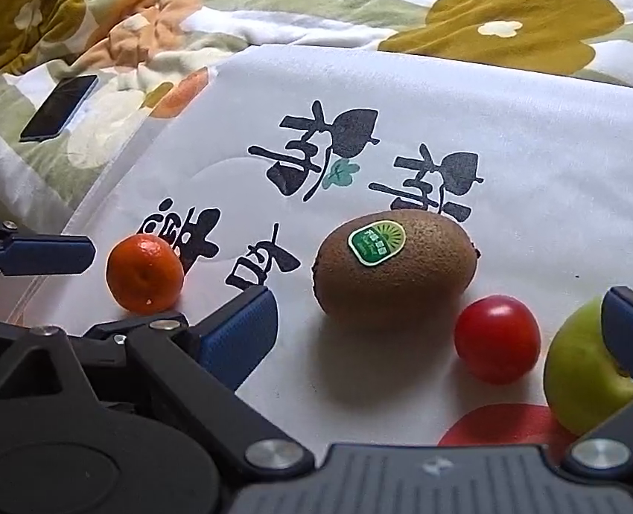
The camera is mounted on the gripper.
sensor-to-pixel x=354, y=150 distance: 11.3 inches
pixel x=412, y=84 distance from lens: 12.1 inches
pixel x=436, y=148 distance to camera: 10.8 inches
less depth (pixel x=509, y=282 vs pixel x=538, y=64): pixel x=509, y=282
more distant of pixel x=611, y=73 / pixel x=234, y=448: pixel x=611, y=73
